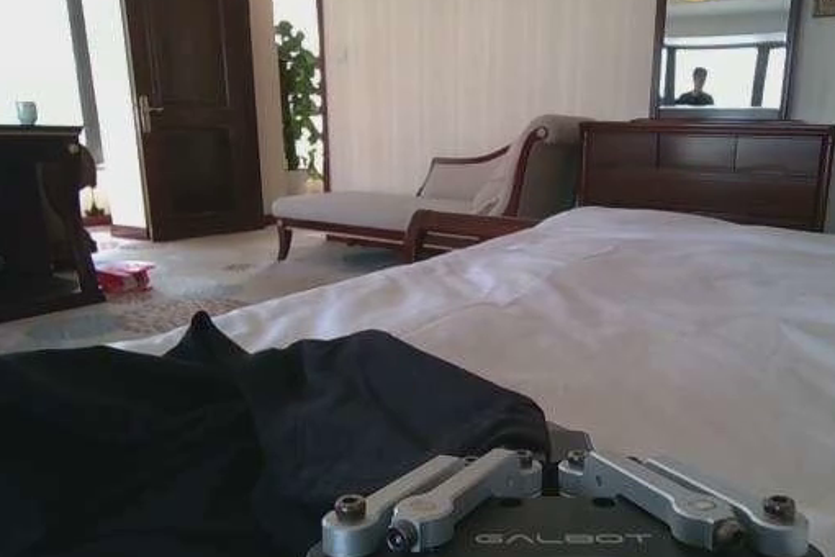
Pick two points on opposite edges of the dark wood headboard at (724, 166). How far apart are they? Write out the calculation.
Actual size ≈ 112.7 cm
Endpoints: (584, 152), (829, 178)
Size in pixels = √((829 − 584)² + (178 − 152)²) = 246 px
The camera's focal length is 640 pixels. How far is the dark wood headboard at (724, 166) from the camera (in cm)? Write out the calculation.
Depth = focal length × actual size / size in pixels = 640 × 112.7 / 246 = 293.2 cm
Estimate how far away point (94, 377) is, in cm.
36.3
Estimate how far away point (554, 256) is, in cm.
105.3
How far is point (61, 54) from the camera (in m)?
4.175
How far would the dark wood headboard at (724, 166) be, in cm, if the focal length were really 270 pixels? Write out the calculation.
Depth = focal length × actual size / size in pixels = 270 × 112.7 / 246 = 123.7 cm
